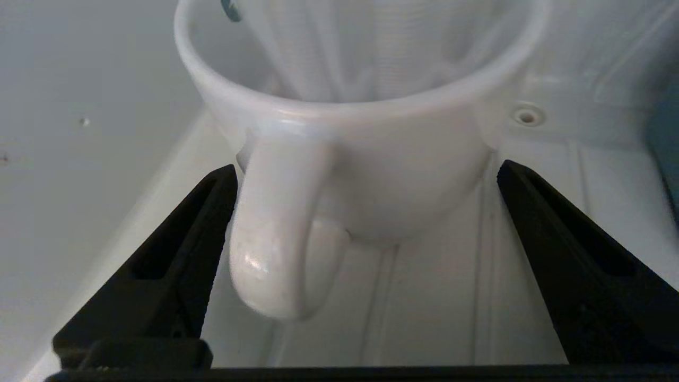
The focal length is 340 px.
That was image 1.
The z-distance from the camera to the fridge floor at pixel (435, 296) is 106 mm.
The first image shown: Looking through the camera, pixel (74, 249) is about 157 mm away.
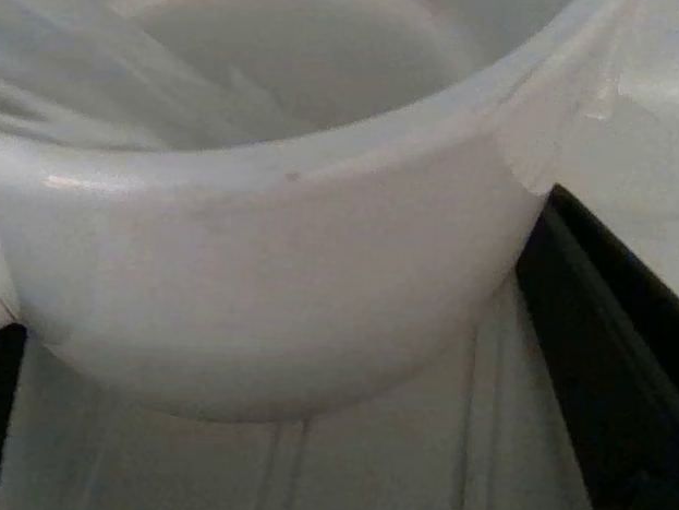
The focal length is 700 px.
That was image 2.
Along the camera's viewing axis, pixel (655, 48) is 148 mm out.
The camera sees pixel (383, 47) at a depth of 138 mm.
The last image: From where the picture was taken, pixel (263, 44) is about 138 mm away.
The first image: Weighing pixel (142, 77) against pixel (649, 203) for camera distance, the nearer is pixel (649, 203).
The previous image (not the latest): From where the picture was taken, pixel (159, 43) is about 186 mm away.
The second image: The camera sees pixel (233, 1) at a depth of 141 mm.
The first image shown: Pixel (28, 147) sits 135 mm from the camera.
